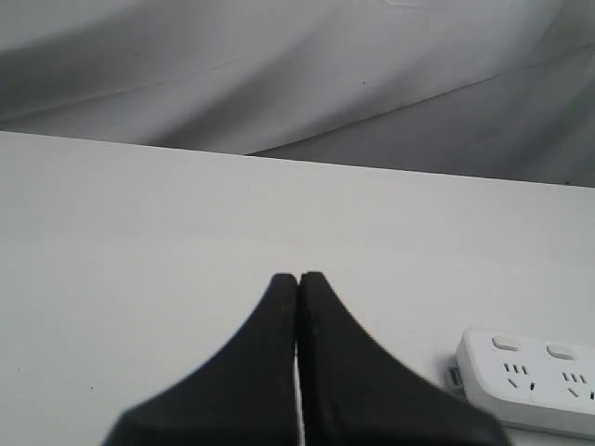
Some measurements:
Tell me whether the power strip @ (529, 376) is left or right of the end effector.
right
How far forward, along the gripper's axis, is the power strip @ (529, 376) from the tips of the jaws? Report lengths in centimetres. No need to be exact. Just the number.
16
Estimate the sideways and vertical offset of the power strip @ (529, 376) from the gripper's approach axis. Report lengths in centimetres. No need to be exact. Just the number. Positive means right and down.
[16, 16]
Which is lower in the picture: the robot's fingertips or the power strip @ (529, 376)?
the power strip @ (529, 376)
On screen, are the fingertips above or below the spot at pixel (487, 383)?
above
